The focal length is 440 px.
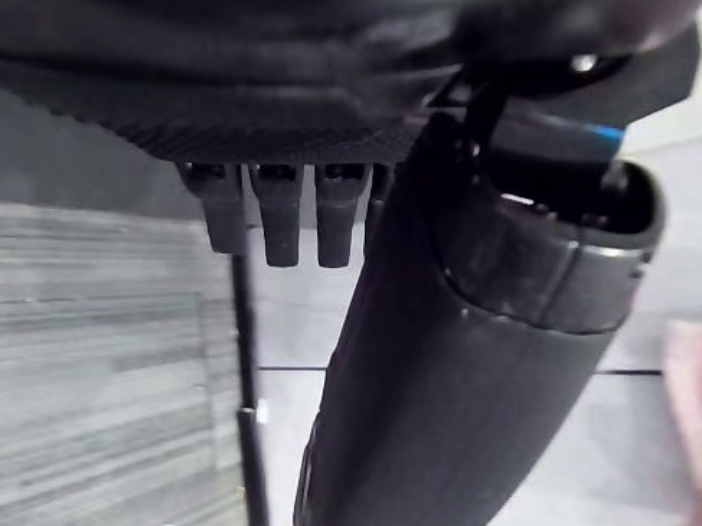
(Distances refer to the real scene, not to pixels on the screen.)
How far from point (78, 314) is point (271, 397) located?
1.101 feet

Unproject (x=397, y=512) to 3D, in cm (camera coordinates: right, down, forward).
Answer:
(0.7, 3.7, 6.2)

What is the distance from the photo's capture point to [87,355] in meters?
0.586

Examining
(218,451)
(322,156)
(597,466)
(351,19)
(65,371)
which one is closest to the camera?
(351,19)

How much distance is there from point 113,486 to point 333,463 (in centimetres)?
66.9

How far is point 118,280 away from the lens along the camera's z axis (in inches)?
25.06

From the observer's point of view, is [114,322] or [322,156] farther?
[114,322]

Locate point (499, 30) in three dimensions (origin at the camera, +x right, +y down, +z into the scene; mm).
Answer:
(15, -24, 48)

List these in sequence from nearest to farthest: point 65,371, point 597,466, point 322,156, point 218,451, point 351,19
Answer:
point 351,19
point 322,156
point 597,466
point 65,371
point 218,451

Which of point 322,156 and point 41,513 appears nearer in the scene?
point 322,156

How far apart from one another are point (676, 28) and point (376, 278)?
4.2cm

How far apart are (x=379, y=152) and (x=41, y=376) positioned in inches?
24.95

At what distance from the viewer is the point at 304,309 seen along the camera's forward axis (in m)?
0.711

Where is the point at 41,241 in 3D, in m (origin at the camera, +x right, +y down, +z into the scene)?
(-0.404, -0.027, 0.572)

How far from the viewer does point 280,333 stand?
74.8 centimetres

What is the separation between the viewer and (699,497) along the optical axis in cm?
34.2

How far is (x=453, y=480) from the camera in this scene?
59 millimetres

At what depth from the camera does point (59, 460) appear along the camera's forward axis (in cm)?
53.8

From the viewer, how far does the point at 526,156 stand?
0.173 feet

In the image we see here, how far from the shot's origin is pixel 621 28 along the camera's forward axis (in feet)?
0.155

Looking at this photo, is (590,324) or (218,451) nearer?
(590,324)

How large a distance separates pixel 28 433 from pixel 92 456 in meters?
0.085
